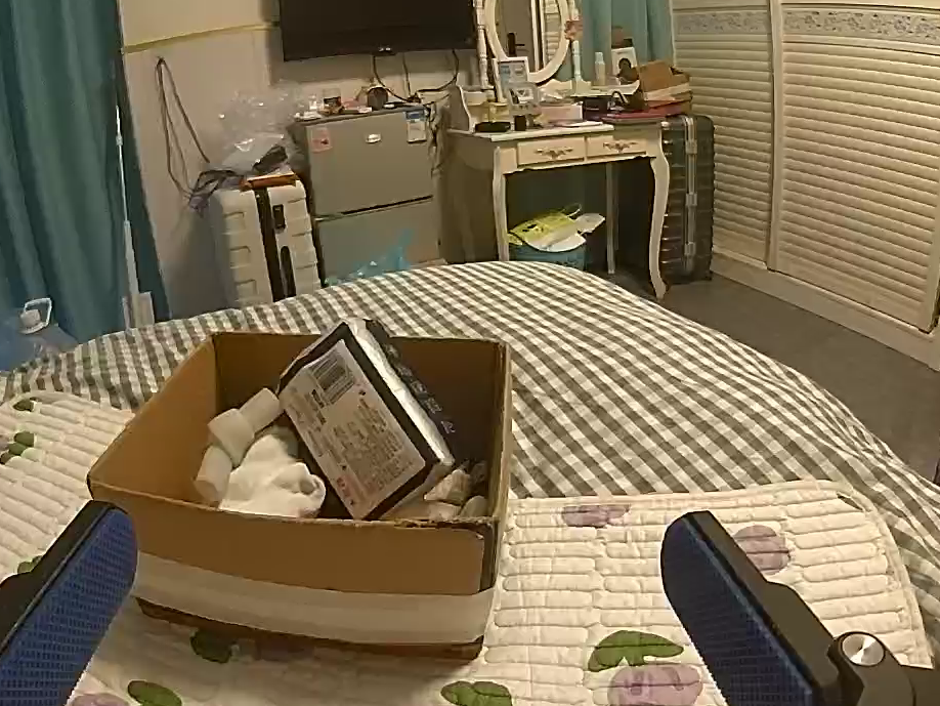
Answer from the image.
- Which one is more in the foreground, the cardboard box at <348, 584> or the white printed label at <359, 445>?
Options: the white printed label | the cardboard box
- the cardboard box
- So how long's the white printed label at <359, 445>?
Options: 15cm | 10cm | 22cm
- 10cm
